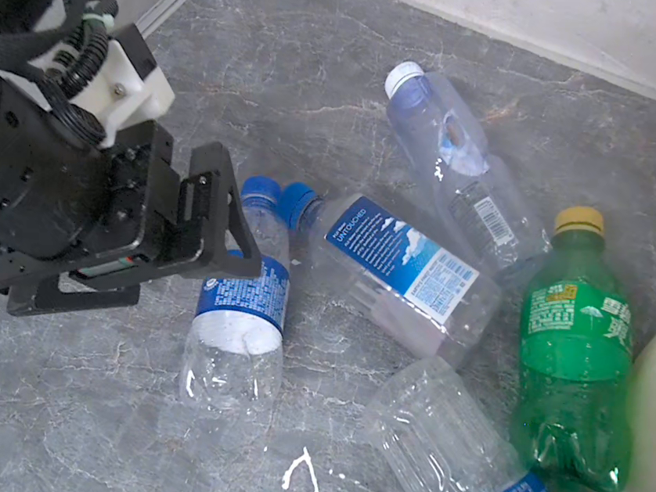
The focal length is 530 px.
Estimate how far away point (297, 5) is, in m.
0.52
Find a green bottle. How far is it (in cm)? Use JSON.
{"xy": [573, 437], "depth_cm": 26.7}
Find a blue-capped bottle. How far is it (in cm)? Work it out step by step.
Location: (233, 349)
Edge pixels: (223, 415), (269, 178)
Apparent span = √((269 - 223)² + (415 - 178)²) = 241 px
Actual span ≈ 15.5 cm
Depth = focal length × actual span / apparent span = 530 × 15.5 / 241 = 34.1 cm
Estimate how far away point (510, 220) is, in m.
0.33
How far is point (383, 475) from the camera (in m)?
0.32
